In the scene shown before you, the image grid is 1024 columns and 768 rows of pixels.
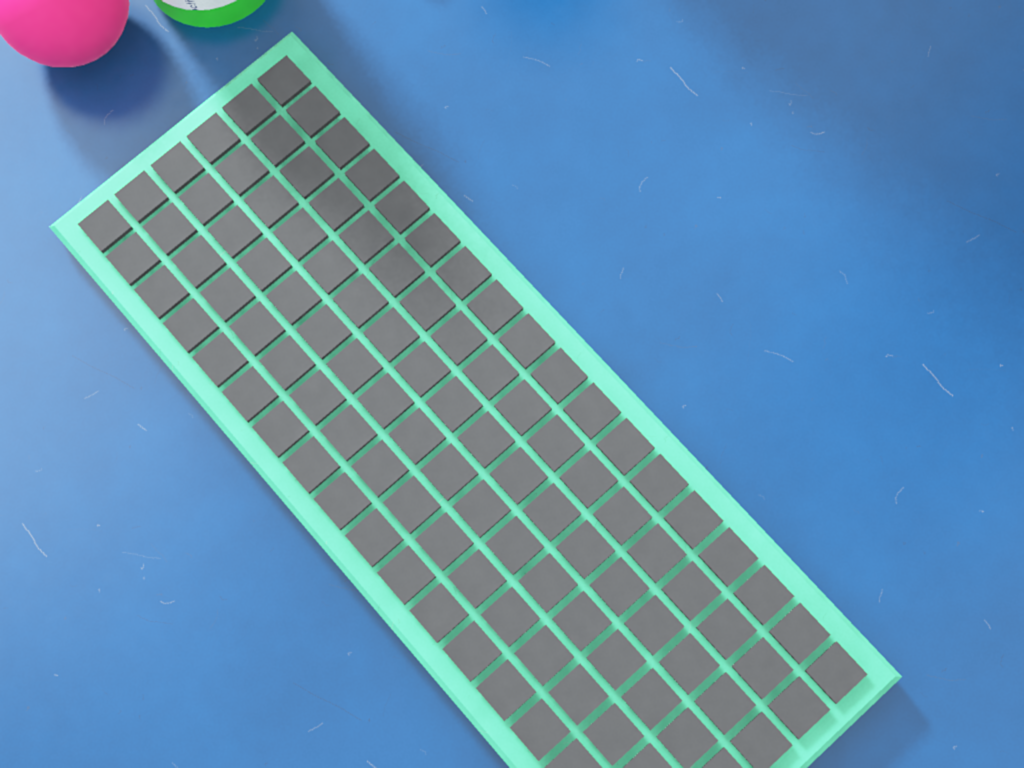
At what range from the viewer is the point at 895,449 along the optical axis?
54.2cm

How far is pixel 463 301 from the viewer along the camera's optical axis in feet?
1.804

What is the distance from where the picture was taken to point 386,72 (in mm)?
591

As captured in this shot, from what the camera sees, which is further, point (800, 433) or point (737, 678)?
point (800, 433)

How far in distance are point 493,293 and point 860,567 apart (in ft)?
0.584

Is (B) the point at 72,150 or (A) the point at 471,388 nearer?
(A) the point at 471,388

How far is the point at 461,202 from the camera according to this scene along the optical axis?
57.5 cm

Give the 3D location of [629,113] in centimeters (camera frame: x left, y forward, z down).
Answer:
(-5.0, 58.1, -11.4)

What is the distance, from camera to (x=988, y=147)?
57.1cm

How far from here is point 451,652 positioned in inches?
20.22

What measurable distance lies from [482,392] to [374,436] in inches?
1.78

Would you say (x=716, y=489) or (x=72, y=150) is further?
(x=72, y=150)

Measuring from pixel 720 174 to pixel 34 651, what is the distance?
335 millimetres

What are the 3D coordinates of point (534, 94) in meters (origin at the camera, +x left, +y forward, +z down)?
(-0.010, 0.585, -0.123)

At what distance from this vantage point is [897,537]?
1.751 ft

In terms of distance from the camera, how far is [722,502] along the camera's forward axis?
52.6 cm

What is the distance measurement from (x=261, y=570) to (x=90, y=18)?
0.233 metres
